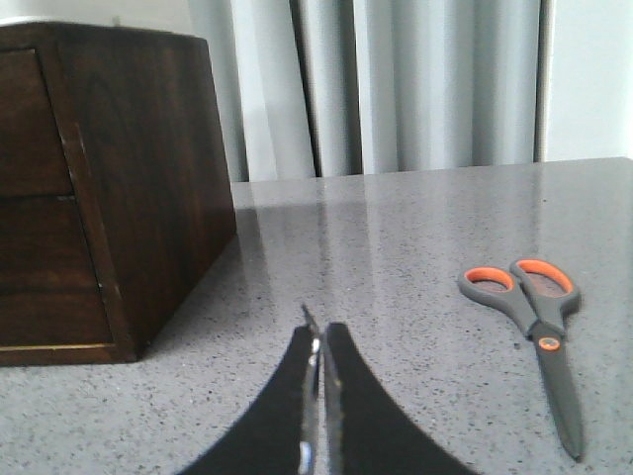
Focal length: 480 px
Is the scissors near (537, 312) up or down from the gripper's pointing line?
It's down in the gripper's frame.
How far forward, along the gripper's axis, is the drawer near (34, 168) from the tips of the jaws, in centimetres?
17.5 cm forward.
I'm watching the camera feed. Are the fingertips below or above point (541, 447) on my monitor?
The fingertips appear above point (541, 447) in the image.
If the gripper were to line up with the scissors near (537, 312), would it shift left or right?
Hmm, right.
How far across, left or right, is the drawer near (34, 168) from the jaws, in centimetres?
Maybe 16.1 cm to the left.
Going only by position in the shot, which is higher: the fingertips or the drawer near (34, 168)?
The drawer near (34, 168) is higher in the shot.
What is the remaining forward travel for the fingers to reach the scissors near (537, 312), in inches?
6.9 in ahead.
